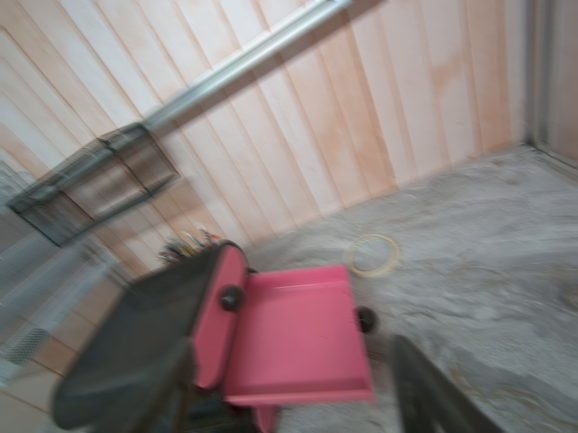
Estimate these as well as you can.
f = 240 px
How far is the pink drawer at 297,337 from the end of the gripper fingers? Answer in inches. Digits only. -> 10
